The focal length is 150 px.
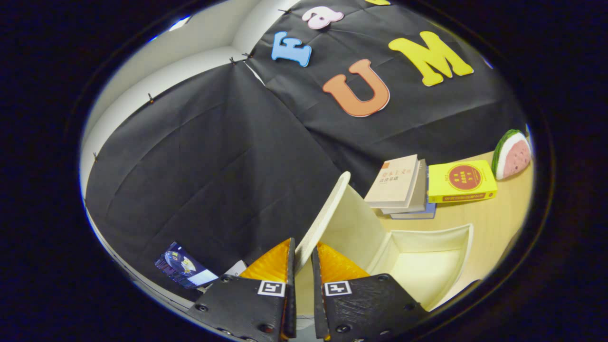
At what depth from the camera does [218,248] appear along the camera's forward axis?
68.3cm

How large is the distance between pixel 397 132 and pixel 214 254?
4.296 ft

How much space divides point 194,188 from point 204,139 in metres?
0.317

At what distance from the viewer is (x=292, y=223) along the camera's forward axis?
35.20 inches

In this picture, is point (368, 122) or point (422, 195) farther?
point (368, 122)

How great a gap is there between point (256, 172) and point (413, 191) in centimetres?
79.4

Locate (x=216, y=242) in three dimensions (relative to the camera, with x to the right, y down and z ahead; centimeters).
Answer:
(-53.8, 45.9, 68.5)

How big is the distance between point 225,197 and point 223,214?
0.377 feet

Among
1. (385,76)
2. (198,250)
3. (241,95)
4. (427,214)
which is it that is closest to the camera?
(427,214)

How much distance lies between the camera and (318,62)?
2.239ft

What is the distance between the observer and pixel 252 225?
825 mm

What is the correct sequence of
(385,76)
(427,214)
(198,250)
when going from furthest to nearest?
(198,250)
(385,76)
(427,214)

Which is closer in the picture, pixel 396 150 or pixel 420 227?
pixel 420 227

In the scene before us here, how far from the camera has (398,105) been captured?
1.912 ft

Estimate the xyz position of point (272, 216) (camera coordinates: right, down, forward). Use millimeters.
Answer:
(-215, 298, 868)

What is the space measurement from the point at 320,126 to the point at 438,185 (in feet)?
2.544

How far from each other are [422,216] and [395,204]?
0.119 metres

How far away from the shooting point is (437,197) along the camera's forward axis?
1.162ft

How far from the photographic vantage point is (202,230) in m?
0.648

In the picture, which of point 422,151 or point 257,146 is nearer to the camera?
point 422,151

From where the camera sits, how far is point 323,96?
836mm

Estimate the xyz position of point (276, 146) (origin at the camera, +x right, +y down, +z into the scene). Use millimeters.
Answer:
(-196, -192, 909)

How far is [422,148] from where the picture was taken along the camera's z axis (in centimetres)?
62.4
